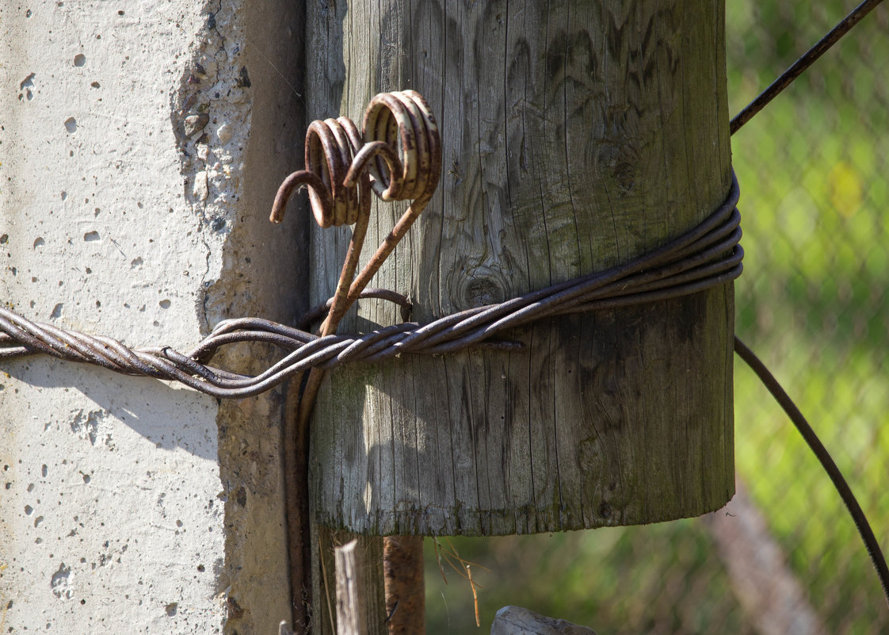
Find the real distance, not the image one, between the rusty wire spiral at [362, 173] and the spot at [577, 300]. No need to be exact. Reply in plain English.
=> My estimate is 143mm.
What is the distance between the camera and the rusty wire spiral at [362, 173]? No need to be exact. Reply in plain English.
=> I'd estimate 618mm.
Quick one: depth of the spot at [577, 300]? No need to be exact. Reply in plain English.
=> Approximately 675mm.
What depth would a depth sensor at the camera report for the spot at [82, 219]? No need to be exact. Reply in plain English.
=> Around 757mm.
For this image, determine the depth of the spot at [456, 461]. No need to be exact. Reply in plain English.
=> It's roughly 697mm from the lens.
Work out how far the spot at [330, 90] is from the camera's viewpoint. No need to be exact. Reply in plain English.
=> Approximately 737mm.
